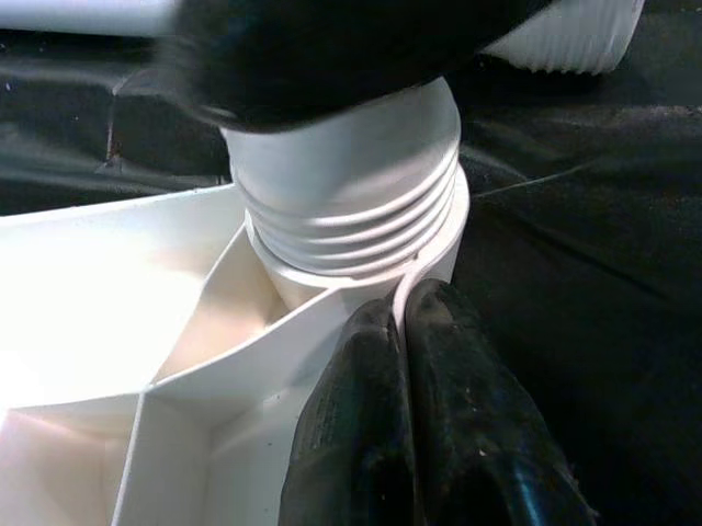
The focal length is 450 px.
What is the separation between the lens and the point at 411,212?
0.271ft

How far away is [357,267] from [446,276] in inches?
0.94

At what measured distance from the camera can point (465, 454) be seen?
0.055 metres

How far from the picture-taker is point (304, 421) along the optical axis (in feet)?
0.220

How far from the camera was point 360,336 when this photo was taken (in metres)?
0.073

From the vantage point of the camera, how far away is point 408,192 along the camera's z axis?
0.079m

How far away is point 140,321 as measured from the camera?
0.513 feet

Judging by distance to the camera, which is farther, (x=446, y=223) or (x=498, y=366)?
(x=446, y=223)

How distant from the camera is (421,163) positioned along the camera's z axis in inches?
3.04

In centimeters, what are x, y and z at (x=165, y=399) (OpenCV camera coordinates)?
(-4.7, 3.4, 11.0)

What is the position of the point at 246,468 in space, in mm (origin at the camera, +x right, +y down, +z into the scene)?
(-29, 56, 119)

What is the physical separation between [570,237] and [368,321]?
0.088 metres

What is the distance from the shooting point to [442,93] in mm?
77

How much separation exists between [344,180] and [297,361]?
0.180 ft

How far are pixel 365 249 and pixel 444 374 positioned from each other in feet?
0.099

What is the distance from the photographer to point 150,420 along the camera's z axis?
4.16 inches

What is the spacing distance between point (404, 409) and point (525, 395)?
0.018 meters

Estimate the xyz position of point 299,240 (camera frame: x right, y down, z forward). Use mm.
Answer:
(-11, -4, 86)

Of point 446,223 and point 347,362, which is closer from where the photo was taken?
point 347,362

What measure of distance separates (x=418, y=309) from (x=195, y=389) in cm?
6.3

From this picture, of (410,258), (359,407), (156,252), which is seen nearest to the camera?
(359,407)

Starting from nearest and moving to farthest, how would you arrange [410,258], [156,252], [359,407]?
[359,407] → [410,258] → [156,252]

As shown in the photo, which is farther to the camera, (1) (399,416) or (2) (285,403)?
(2) (285,403)
